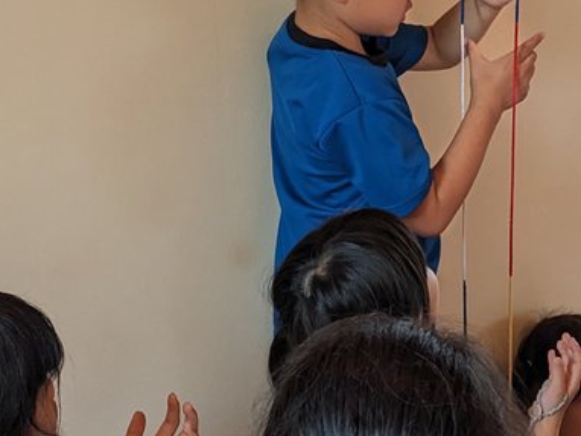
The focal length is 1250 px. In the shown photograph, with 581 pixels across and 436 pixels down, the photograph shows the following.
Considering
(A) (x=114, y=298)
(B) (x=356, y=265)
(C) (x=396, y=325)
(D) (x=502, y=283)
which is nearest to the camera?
(C) (x=396, y=325)

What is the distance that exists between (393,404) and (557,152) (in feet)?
3.41

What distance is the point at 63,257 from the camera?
4.98 feet

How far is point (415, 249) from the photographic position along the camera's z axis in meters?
1.33

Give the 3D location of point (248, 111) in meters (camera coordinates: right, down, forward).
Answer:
(-0.05, -0.14, 1.62)

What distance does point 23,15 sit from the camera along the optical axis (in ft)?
4.79

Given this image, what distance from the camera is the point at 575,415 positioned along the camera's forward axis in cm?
180

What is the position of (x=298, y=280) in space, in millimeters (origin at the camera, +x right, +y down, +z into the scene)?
(9, 66, 1321)

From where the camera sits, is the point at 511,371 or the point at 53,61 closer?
the point at 53,61

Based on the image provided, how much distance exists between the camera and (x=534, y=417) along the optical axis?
1.38 meters

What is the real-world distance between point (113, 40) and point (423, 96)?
0.46 m

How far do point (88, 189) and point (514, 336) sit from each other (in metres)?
0.70

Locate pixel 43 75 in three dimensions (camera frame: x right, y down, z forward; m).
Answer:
(-0.29, -0.17, 1.48)

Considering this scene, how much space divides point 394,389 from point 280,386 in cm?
10

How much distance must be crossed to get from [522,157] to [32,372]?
3.10ft

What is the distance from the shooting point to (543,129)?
1.85 metres

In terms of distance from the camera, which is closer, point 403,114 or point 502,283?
point 403,114

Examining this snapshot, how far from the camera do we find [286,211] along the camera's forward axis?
1.57 metres

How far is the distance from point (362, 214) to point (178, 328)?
14.1 inches

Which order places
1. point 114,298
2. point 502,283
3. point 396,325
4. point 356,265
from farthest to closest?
point 502,283 → point 114,298 → point 356,265 → point 396,325

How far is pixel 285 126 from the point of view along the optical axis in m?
1.53

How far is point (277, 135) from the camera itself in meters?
1.56

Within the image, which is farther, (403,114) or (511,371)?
(511,371)
